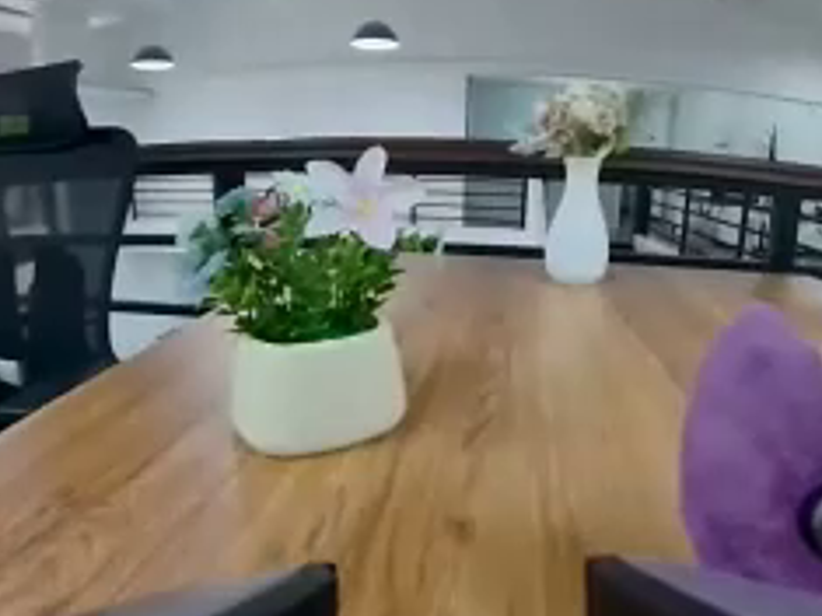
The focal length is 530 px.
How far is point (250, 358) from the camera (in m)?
0.338
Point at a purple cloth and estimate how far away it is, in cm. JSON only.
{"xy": [771, 428], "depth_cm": 15.3}
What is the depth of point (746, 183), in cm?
103.2
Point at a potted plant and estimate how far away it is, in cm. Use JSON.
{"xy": [299, 257], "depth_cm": 32.4}
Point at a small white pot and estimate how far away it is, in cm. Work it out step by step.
Pixel: (337, 393)
Edges: (234, 396), (405, 384)
Span in the image = sqrt((405 - 234)**2 + (396 - 384)**2) = 171 px
Physical span ~ 12.0 cm
Depth = focal length * physical span / span in the image = 530 * 12.0 / 171 = 37.2 cm
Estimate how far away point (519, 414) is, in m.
0.419
